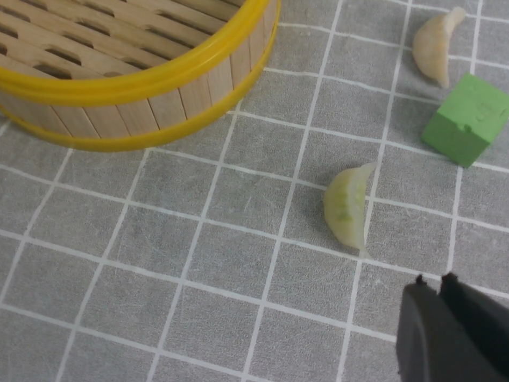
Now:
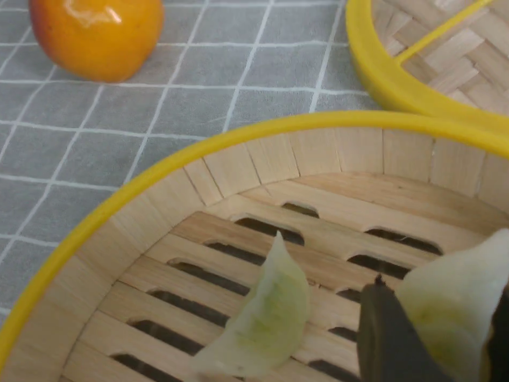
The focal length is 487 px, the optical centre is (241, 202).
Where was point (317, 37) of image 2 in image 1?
out of view
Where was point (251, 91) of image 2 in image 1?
out of view
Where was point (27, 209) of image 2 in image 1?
out of view
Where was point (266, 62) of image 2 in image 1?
out of view
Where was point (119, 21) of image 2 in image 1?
out of view
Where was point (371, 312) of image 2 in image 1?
on the gripper
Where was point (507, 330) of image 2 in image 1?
on the gripper
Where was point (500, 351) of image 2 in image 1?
on the gripper
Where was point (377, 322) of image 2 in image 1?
on the gripper
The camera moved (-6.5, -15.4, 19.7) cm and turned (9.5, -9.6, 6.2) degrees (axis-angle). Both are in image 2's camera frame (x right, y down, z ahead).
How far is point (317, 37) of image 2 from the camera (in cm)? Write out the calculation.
Same point in image 1: out of view, so can't triangulate
Estimated depth ≈ 29.9 cm
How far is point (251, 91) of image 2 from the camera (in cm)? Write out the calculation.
Same point in image 1: out of view, so can't triangulate
Estimated depth ≈ 28.9 cm
